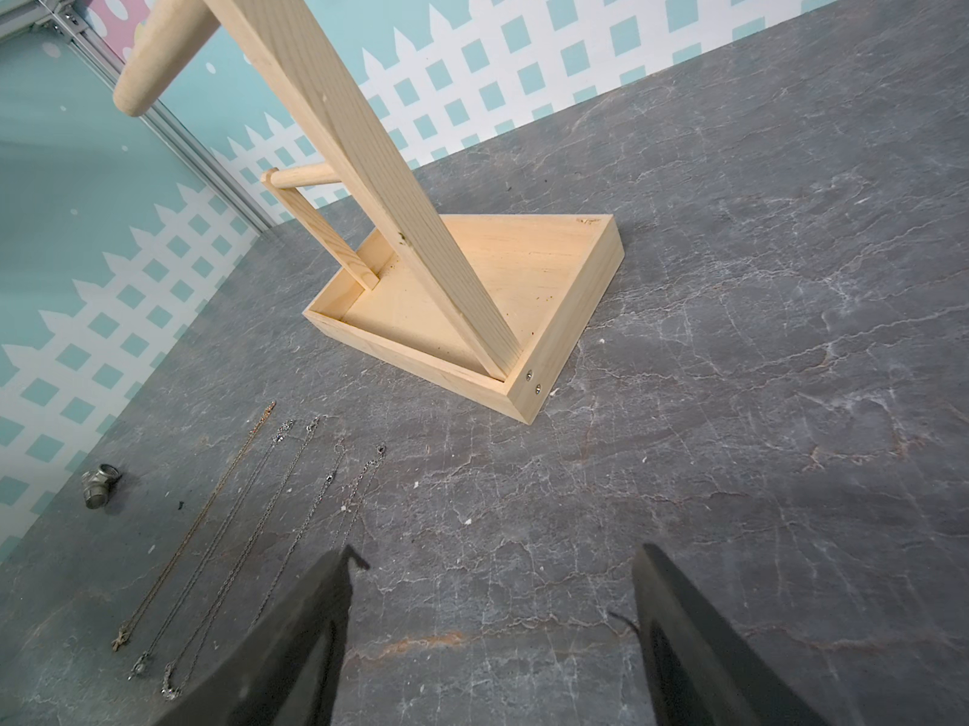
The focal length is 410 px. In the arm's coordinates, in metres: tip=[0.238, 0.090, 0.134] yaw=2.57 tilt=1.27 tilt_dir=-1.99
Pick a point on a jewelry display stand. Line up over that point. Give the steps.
Jewelry display stand: pixel (464, 296)
Spot straight below the gripper: (622, 673)
Error right in the image ≈ -0.027 m
Error up in the image ≈ 0.136 m
Image right, in the arm's axes = (cos(yaw), sin(yaw)) = (cos(2.57), sin(2.57)) = (-0.841, 0.541)
Image up, in the arm's axes = (-sin(yaw), cos(yaw)) = (-0.541, -0.841)
Move = error right × image right + error up × image up = -0.027 × (-0.841, 0.541) + 0.136 × (-0.541, -0.841) = (-0.051, -0.129) m
Target = tip + move = (0.238, 0.090) + (-0.051, -0.129) = (0.187, -0.039) m
Length of the move = √((-0.051)² + (-0.129)²) = 0.139 m
Already lined up (within 0.02 m)? 0.139 ≥ 0.02, so no
